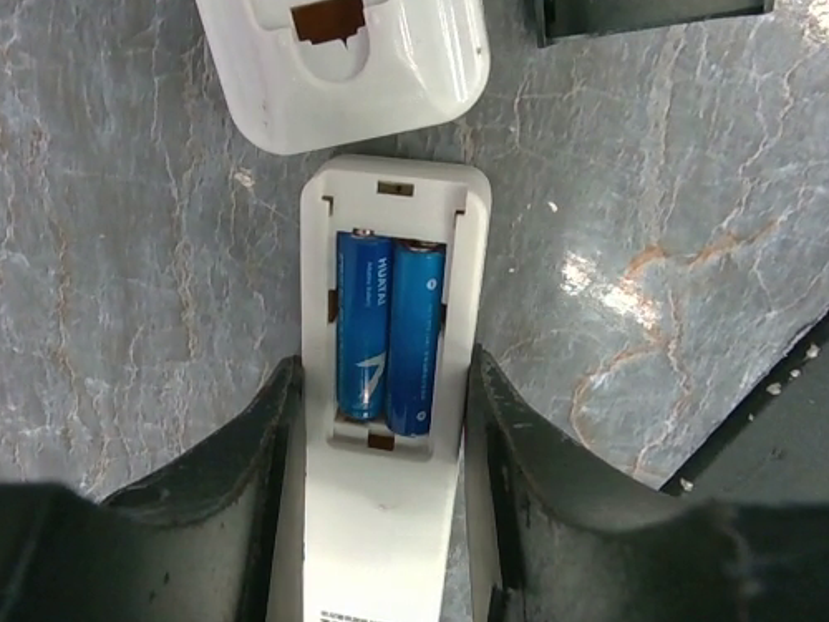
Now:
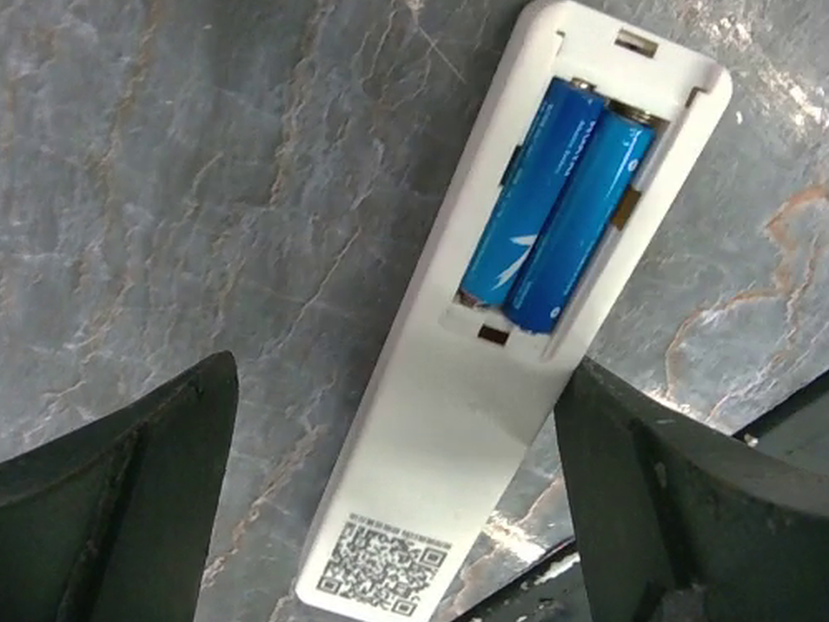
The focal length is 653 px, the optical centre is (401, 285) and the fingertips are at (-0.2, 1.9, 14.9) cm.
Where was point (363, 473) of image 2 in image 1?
[317, 576]
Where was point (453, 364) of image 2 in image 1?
[355, 475]
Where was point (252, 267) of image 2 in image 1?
[195, 410]
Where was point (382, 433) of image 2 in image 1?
[319, 540]
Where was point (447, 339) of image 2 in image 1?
[341, 455]
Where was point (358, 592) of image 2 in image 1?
out of view
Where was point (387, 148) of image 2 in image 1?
[265, 296]
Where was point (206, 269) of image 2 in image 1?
[160, 417]
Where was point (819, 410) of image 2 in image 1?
[743, 446]
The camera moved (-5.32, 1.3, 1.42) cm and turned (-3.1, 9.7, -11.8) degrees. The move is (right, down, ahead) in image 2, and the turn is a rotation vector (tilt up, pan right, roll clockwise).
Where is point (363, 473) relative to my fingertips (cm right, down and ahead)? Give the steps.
In image 1: (317, 576)
Lens distortion: small
With the camera's turn undone = (317, 576) rotated by (3.1, -9.7, 11.8) degrees = (148, 511)
Shift in x = 148 - 363 = -215 px
Pixels from centre = 148 - 401 = -253 px
Depth = (focal length * move right - pixels from centre * move ahead) / shift = (653 * (-5.32) - (-253) * 1.42) / (-215) = (-3473.96 - (-359.26)) / (-215) = -3114.7 / (-215) = 14.5 cm
Right of the camera = (x - centre x) * depth / focal length = (363 - 401) * 14.5 / 653 = -0.8 cm
Down from the camera = (y - centre y) * depth / focal length = (473 - 285) * 14.5 / 653 = 4.2 cm
Offset = (right, down, depth) - fingertips = (-0.8, 4.2, 14.5) - (-0.2, 1.9, 14.9) = (-0.6, 2.3, -0.4) cm
Between the fingers? maybe
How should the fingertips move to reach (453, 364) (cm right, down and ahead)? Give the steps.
In image 1: (355, 475)
Lens distortion: small
With the camera's turn undone = (355, 475) rotated by (3.1, -9.7, 11.8) degrees = (208, 418)
Shift in x = 208 - 453 = -245 px
Pixels from centre = 208 - 401 = -193 px
Depth = (focal length * move right - pixels from centre * move ahead) / shift = (653 * (-5.32) - (-193) * 1.42) / (-245) = (-3473.96 - (-274.06)) / (-245) = -3199.9 / (-245) = 13.1 cm
Right of the camera = (x - centre x) * depth / focal length = (453 - 401) * 13.1 / 653 = 1.0 cm
Down from the camera = (y - centre y) * depth / focal length = (364 - 285) * 13.1 / 653 = 1.6 cm
Offset = (right, down, depth) - fingertips = (1.0, 1.6, 13.1) - (-0.2, 1.9, 14.9) = (1.2, -0.3, -1.8) cm
Between the fingers? maybe
